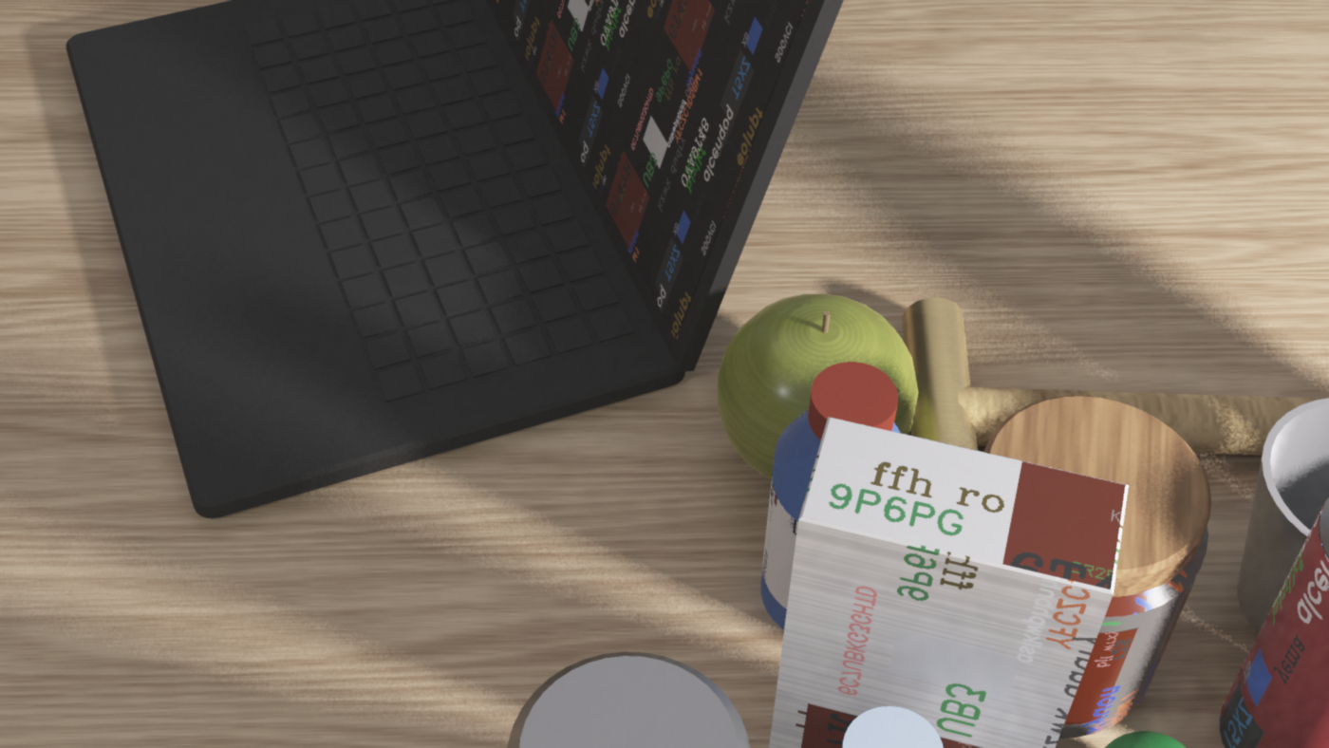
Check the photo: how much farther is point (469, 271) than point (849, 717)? 211 mm
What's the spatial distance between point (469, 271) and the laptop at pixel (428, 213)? 42 mm
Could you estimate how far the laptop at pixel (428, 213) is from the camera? 823 mm
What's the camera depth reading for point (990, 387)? 748 mm
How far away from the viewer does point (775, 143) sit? 685 mm
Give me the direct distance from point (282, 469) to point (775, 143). 238 mm
